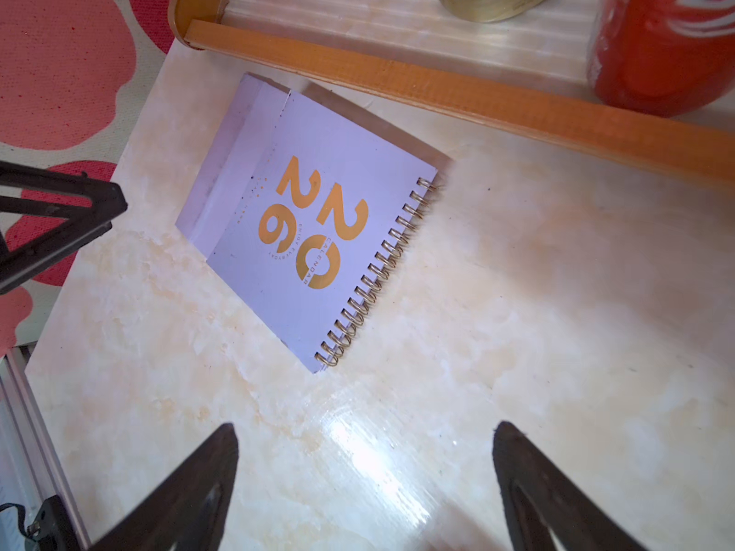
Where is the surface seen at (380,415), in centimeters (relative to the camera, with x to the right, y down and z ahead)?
(0.8, 8.5, 20.5)

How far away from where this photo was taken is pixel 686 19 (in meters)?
0.102

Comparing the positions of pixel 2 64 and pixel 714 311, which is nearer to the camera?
pixel 714 311

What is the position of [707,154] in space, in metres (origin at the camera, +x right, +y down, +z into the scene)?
(0.146, -0.048, 0.134)

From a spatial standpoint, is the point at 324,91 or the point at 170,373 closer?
the point at 324,91

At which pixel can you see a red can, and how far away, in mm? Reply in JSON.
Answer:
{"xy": [683, 47], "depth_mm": 112}

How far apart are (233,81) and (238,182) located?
0.324 ft

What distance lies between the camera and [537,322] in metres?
0.174

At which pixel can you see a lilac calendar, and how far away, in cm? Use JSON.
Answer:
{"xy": [316, 229], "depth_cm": 21.9}

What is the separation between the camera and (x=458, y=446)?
18.5cm

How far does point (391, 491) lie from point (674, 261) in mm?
196

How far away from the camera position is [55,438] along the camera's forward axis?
35.5cm

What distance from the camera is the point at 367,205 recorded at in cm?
20.3

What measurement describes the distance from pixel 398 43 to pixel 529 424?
0.247m

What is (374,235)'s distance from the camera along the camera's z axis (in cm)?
20.0

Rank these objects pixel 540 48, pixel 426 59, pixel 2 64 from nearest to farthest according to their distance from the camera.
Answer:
pixel 540 48, pixel 426 59, pixel 2 64

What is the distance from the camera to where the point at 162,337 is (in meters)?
0.295

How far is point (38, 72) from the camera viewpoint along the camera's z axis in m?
0.304

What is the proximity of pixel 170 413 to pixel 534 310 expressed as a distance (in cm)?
31.1
